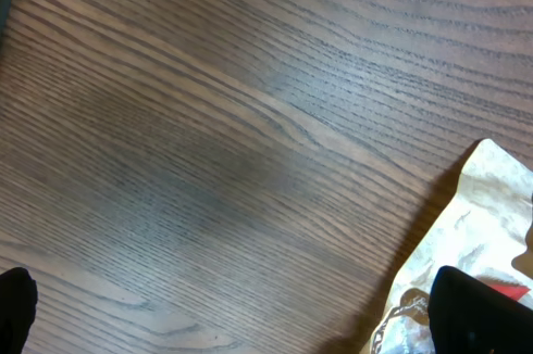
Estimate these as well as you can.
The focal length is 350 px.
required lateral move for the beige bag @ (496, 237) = right
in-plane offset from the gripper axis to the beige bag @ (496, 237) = right by 15.0 centimeters; down by 4.7 centimeters
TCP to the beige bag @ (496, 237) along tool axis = 8.3 centimeters
